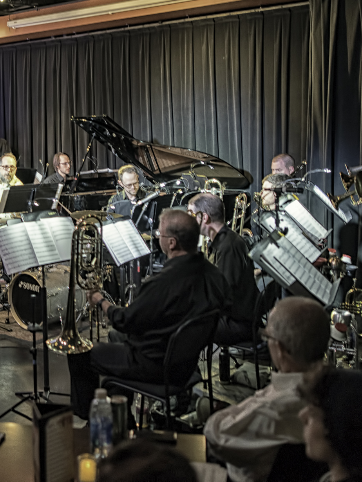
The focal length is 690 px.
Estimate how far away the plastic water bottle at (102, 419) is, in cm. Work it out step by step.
Edge pixels: (101, 388), (100, 460)
True size ≈ 22.8 cm
Apparent size = √((101 - 100)² + (460 - 388)²) = 72 px
Distance = focal length × true size / apparent size = 690 × 22.8 / 72 = 218.5 cm
